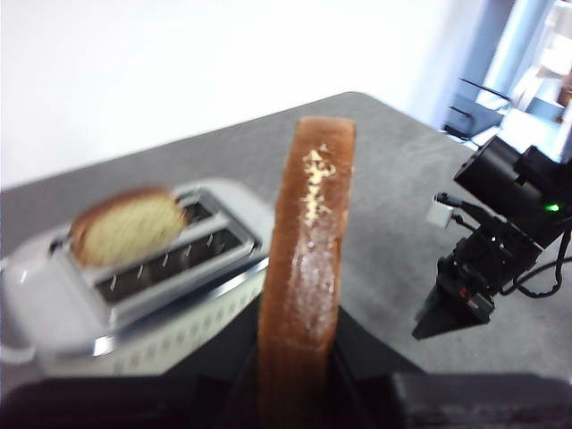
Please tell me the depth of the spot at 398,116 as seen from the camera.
about 43.2 inches
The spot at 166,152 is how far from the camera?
about 32.9 inches
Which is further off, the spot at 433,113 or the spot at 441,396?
the spot at 433,113
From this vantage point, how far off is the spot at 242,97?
about 36.9 inches
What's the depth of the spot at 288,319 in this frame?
about 3.3 inches
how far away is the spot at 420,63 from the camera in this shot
about 53.9 inches
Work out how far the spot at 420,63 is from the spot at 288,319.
about 57.3 inches
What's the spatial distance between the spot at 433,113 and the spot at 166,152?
about 47.1 inches
